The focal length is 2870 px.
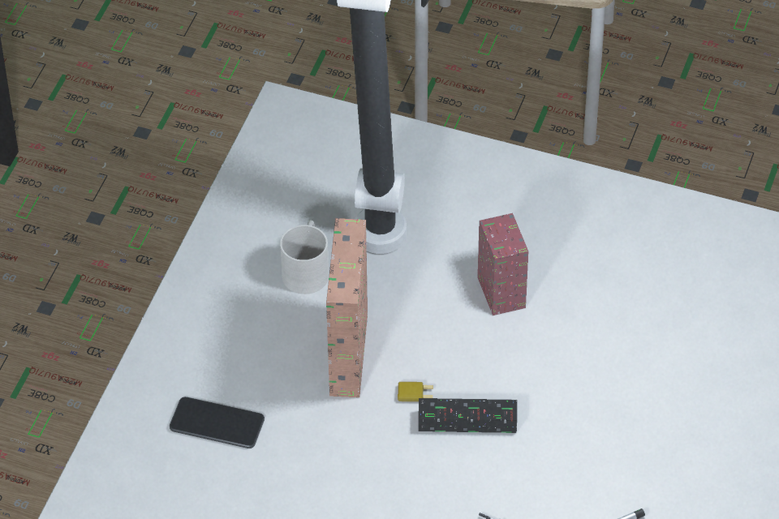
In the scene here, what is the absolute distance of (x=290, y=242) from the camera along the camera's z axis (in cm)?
526.4

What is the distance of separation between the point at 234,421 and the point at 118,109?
1.583 metres

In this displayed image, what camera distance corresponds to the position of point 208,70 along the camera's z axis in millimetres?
6560

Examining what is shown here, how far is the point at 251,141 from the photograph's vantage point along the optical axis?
18.068 ft

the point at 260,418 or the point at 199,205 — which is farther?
the point at 199,205

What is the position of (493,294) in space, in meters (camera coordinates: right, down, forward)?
(0.188, 0.064, 5.183)

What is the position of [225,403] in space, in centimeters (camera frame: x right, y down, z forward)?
(-29.2, 25.6, 510.7)

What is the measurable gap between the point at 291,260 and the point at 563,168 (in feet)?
1.957

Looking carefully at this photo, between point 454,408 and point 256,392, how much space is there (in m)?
0.361

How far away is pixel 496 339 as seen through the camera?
519.6 cm

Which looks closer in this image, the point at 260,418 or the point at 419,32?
the point at 260,418

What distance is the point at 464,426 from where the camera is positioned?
16.569 feet

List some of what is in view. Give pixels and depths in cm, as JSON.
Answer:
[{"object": "phone", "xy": [217, 422], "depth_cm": 506.9}, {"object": "plug", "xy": [412, 391], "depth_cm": 510.1}]

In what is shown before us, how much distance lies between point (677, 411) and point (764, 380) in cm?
17.5

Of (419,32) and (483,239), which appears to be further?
(419,32)

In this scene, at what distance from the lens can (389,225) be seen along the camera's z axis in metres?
5.300

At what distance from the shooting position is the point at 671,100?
649.1 cm

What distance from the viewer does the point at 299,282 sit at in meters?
5.241
